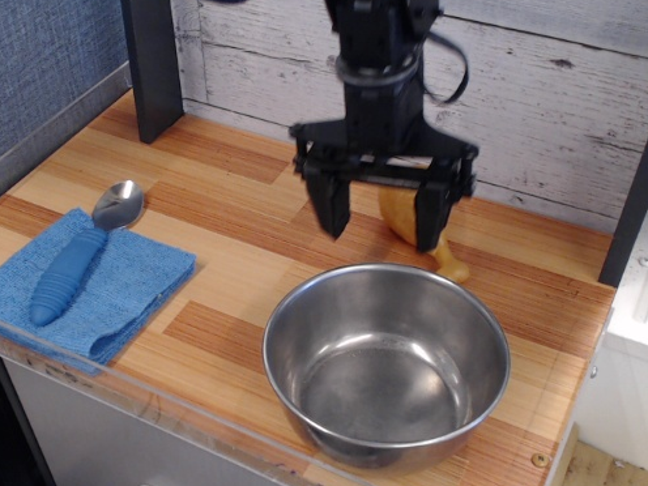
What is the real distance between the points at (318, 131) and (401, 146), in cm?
4.9
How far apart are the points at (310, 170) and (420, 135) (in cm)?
6.2
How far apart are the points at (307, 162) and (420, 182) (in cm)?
6.2
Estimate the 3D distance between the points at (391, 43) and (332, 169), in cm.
8.9
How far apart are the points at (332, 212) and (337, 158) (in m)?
0.031
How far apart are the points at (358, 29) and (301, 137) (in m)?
0.079
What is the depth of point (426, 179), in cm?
42.0
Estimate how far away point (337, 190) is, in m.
0.457
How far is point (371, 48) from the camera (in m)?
0.372
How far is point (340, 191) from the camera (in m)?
0.458
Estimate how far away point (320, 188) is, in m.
0.443
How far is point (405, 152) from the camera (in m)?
0.409
